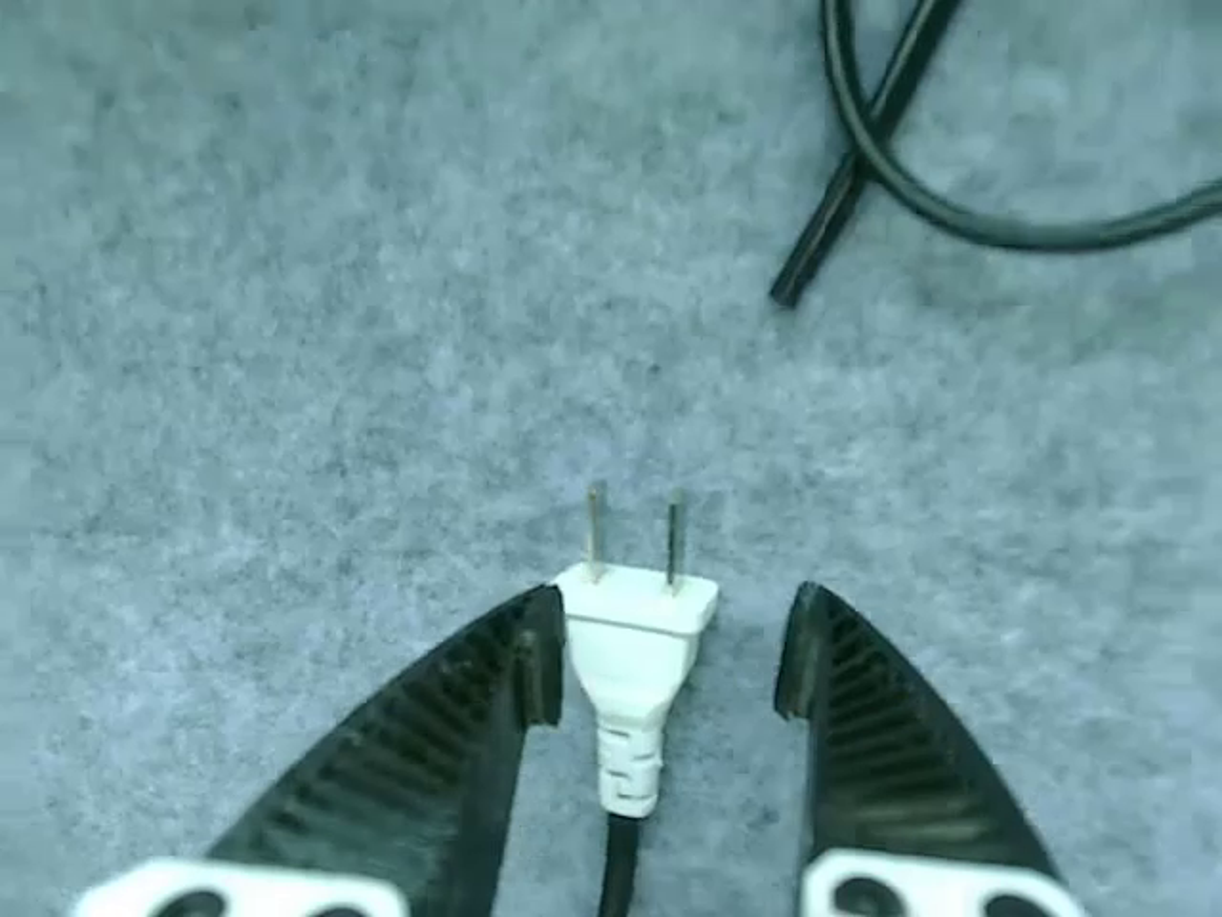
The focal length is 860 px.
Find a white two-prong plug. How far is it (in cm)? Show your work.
Pixel: (634, 619)
Edge pixels: (567, 631), (690, 668)
Span in the image = sqrt((690 - 567)^2 + (668 - 631)^2) = 128 px
Actual span ≈ 1.9 cm
Depth = focal length * actual span / span in the image = 860 * 1.9 / 128 = 12.8 cm
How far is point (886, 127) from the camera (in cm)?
11.3
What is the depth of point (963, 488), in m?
0.120
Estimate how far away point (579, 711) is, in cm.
14.5
